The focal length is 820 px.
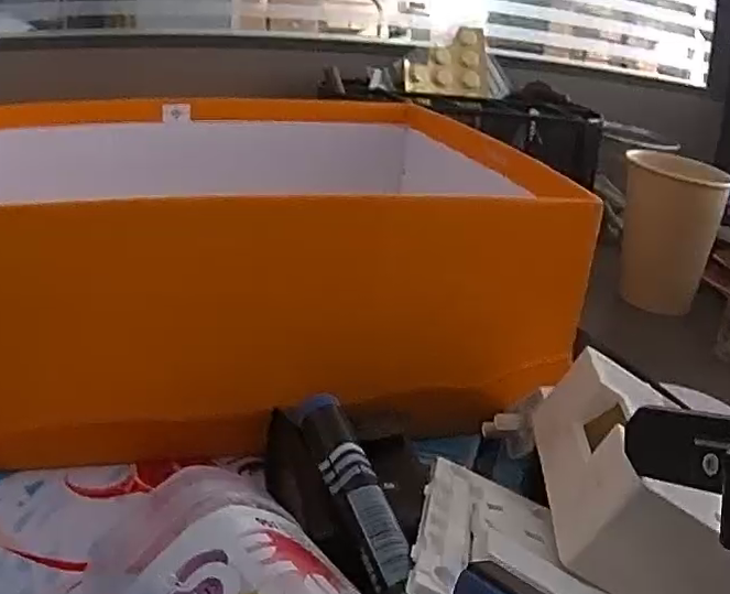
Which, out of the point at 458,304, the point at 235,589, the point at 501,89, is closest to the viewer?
the point at 235,589

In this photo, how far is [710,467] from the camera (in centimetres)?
18.0

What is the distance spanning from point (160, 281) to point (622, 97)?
0.524 metres

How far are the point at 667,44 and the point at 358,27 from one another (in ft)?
0.953

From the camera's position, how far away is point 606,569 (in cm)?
21.8

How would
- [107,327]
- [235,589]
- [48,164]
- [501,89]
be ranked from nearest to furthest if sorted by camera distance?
[235,589] → [107,327] → [48,164] → [501,89]

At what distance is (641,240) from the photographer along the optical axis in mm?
502

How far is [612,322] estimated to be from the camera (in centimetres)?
48.5

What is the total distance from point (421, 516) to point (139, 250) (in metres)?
0.122

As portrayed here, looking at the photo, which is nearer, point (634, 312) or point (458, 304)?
point (458, 304)

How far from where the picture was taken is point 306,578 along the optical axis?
16.9 centimetres

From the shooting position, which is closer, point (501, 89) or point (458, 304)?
point (458, 304)

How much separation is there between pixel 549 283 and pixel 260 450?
0.133 meters

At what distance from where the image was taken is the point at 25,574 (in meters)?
0.228

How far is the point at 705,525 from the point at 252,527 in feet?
0.413

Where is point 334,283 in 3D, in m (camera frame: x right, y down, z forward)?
(-0.011, -0.005, 0.289)

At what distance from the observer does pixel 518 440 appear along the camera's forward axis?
0.318m

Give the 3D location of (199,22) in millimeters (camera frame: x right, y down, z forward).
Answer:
(-108, -192, 543)

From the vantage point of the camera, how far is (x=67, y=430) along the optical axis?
10.74 inches

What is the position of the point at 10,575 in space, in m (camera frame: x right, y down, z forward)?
(-0.107, 0.086, 0.225)

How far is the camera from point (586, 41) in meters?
0.647

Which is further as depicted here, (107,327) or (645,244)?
(645,244)

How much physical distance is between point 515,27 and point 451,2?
0.193 ft
